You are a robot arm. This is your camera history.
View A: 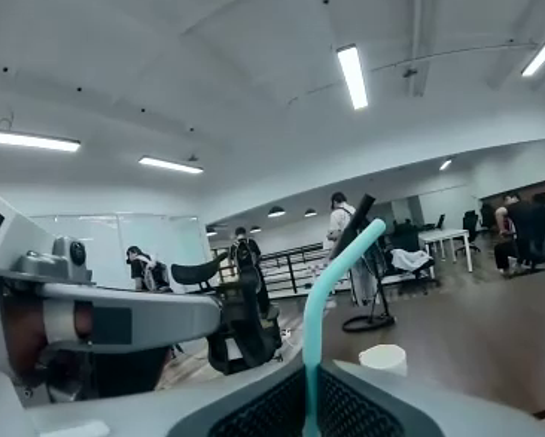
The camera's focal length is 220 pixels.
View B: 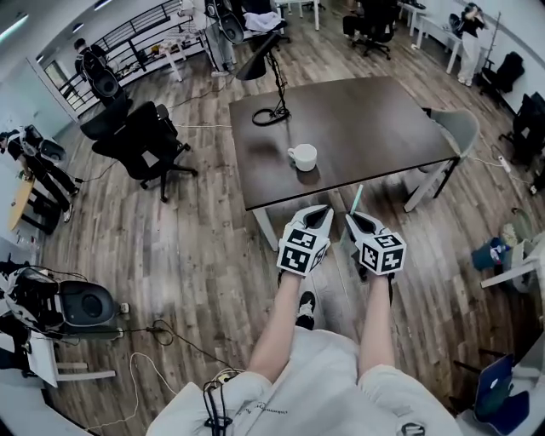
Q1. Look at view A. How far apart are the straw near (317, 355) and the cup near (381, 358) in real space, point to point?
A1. 0.4 metres.

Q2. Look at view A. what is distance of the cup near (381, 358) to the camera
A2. 0.4 metres.

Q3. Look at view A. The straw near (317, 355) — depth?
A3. 0.1 metres.

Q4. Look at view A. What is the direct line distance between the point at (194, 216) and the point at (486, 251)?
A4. 6.7 metres.

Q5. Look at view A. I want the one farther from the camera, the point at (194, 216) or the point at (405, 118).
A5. The point at (194, 216).

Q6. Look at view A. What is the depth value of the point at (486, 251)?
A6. 3.4 metres.

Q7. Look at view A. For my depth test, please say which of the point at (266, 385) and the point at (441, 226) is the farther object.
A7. The point at (441, 226).

